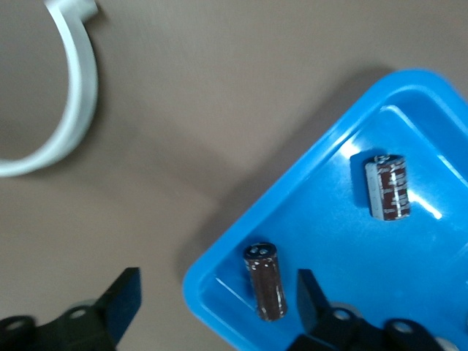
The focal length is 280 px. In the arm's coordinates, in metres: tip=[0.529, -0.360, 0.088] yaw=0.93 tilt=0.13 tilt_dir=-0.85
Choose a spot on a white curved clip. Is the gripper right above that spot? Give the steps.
White curved clip: at (69, 14)
Spot straight below the gripper: (225, 240)
Gap right in the image: about -0.108 m
Gap up in the image: about 0.170 m
Image right, in the arm's axes = (cos(yaw), sin(yaw)) = (cos(0.93), sin(0.93)) = (0.598, 0.802)
Image up, in the arm's axes = (-sin(yaw), cos(yaw)) = (-0.802, 0.598)
Move = gap right * image right + gap up * image up = -0.108 * (0.598, 0.802) + 0.170 * (-0.802, 0.598) = (-0.201, 0.015) m
Target = tip + move = (0.529, -0.360) + (-0.201, 0.015) = (0.328, -0.345) m
Distance to move = sqrt((-0.201)^2 + 0.015^2) = 0.202 m
Lined up (within 0.02 m)? 0.202 >= 0.02, so no
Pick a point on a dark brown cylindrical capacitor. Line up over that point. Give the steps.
Dark brown cylindrical capacitor: at (260, 256)
Spot straight below the gripper: (225, 240)
Gap right in the image: about 0.029 m
Gap up in the image: about -0.017 m
Image right, in the arm's axes = (cos(yaw), sin(yaw)) = (cos(0.93), sin(0.93)) = (0.598, 0.802)
Image up, in the arm's axes = (-sin(yaw), cos(yaw)) = (-0.802, 0.598)
Move = gap right * image right + gap up * image up = 0.029 * (0.598, 0.802) + (-0.017) * (-0.802, 0.598) = (0.031, 0.013) m
Target = tip + move = (0.529, -0.360) + (0.031, 0.013) = (0.560, -0.347) m
Distance to move = sqrt(0.031^2 + 0.013^2) = 0.034 m
Lined up to begin with (within 0.02 m)? 0.034 >= 0.02, so no
